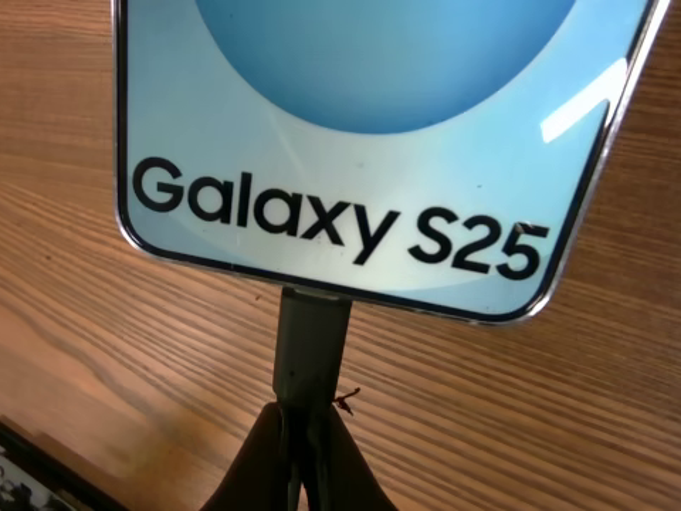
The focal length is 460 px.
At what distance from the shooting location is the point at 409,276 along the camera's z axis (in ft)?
0.220

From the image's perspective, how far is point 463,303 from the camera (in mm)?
68

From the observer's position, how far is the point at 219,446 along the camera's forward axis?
12.09 inches

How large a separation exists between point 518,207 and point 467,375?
0.619ft

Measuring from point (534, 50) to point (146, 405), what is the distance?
347 millimetres

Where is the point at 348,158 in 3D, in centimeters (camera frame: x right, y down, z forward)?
(0.1, -1.3, 6.2)

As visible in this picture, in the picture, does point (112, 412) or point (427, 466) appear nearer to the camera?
point (427, 466)

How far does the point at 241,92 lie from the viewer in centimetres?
6.1

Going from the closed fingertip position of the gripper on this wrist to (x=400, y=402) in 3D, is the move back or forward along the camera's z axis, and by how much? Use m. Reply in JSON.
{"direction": "forward", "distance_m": 0.156}

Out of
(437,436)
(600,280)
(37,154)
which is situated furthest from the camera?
(37,154)

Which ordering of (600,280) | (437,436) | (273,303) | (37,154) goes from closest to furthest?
1. (600,280)
2. (437,436)
3. (273,303)
4. (37,154)

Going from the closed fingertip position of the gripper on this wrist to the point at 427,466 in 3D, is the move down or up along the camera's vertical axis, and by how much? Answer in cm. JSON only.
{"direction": "down", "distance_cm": 7.8}

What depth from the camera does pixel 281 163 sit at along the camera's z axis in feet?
0.208

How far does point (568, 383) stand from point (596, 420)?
0.064 ft

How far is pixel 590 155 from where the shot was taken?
0.195ft

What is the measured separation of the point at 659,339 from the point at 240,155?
0.680 ft

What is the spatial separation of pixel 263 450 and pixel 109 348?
1.033ft

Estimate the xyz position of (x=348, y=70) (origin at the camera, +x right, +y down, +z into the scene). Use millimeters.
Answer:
(1, -24, 59)

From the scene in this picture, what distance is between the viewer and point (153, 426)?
33.0 cm

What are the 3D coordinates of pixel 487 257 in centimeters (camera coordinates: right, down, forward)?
(2.0, 0.0, 6.5)

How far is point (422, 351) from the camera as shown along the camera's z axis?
0.242m

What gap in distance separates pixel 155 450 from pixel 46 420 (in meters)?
0.130

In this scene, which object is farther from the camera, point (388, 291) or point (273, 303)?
point (273, 303)

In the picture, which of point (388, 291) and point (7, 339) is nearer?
point (388, 291)

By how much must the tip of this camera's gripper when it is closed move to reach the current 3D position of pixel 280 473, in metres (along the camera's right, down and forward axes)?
(0.000, -0.003, -0.028)

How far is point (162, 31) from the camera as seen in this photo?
59mm

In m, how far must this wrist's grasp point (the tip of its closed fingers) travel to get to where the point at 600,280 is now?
0.166
